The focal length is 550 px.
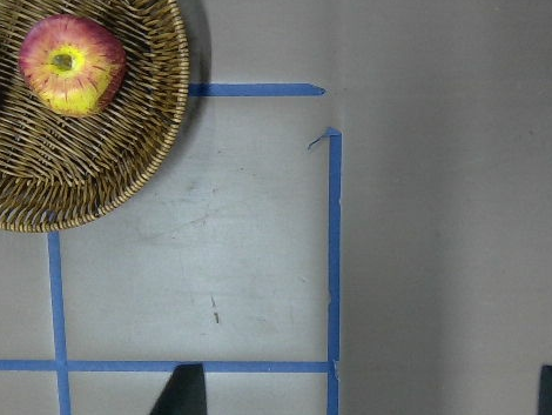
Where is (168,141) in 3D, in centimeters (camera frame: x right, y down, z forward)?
(-7.9, -4.9, 41.3)

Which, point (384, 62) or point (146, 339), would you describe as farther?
point (146, 339)

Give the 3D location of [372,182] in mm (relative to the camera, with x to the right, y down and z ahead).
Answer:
(80, -20, 446)

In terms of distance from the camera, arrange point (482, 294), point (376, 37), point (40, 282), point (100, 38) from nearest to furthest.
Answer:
1. point (100, 38)
2. point (376, 37)
3. point (482, 294)
4. point (40, 282)

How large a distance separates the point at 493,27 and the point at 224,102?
0.725ft

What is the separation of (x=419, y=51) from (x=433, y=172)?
0.319 ft

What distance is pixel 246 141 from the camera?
449 mm

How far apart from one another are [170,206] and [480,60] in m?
0.28

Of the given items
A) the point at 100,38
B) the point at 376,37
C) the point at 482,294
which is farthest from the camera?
the point at 482,294

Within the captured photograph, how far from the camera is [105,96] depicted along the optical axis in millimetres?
402

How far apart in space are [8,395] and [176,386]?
450 mm

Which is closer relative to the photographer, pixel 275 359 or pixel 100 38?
pixel 100 38

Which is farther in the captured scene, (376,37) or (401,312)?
(401,312)

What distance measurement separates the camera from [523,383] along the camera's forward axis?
46.5 centimetres

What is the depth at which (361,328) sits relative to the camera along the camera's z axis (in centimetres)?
46.8

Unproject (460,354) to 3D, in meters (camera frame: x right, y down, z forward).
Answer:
(0.160, 0.127, 0.465)

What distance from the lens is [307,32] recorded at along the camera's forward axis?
430mm

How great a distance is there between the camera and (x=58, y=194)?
17.90 inches

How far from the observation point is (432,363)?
1.537 ft

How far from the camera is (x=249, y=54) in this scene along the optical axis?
0.44m

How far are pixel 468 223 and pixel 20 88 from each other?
0.38m

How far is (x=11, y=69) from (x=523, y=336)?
475 mm

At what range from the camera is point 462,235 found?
447 mm
